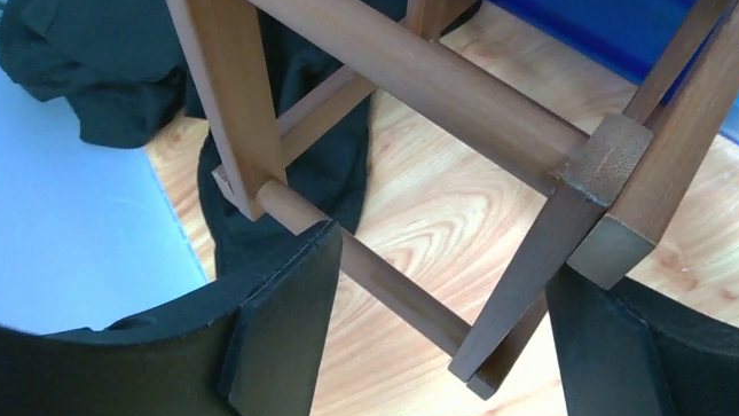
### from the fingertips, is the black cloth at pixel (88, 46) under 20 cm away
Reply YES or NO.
NO

